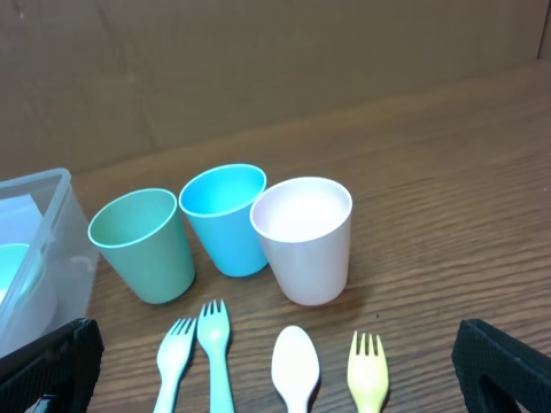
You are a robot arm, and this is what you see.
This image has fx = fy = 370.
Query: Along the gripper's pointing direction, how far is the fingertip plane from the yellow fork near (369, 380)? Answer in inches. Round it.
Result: The yellow fork near (369, 380): 4 in.
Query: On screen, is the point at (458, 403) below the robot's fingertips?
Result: Yes.
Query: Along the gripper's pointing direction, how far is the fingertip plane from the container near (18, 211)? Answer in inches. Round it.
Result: The container near (18, 211): 11 in.
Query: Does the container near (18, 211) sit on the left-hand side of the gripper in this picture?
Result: yes
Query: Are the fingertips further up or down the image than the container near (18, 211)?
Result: In the image, the fingertips appear further down.
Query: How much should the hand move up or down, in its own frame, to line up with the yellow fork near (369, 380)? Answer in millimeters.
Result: Move 127 mm down.
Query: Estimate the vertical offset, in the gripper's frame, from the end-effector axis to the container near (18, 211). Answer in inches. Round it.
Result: Move 4 in down.
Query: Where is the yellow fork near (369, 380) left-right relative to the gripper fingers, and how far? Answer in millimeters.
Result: Probably 61 mm right.
